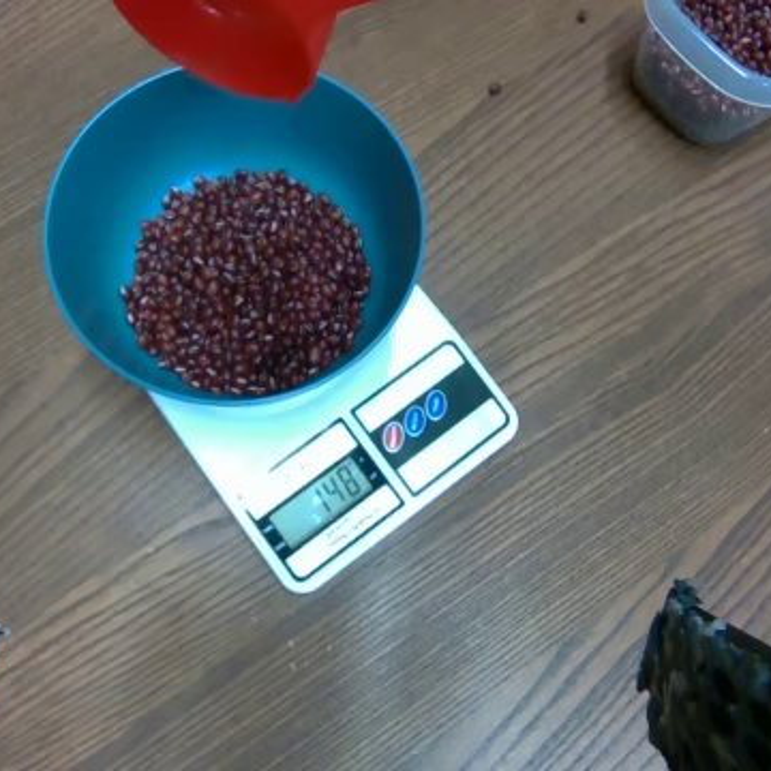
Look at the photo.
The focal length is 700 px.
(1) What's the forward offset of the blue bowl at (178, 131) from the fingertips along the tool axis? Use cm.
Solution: 29.8 cm
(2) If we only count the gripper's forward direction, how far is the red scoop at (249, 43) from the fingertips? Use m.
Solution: 0.149 m
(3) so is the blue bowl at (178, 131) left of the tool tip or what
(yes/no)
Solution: Yes
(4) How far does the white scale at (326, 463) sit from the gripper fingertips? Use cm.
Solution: 26.3 cm
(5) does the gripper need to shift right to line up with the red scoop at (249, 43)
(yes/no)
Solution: No
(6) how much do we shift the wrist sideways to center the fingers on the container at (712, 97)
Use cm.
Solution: Right: 21.6 cm
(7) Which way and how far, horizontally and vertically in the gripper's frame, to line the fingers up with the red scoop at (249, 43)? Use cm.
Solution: Left: 2.0 cm, then up: 7.3 cm
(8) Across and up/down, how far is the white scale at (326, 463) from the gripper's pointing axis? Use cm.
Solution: Right: 0.3 cm, then down: 12.0 cm
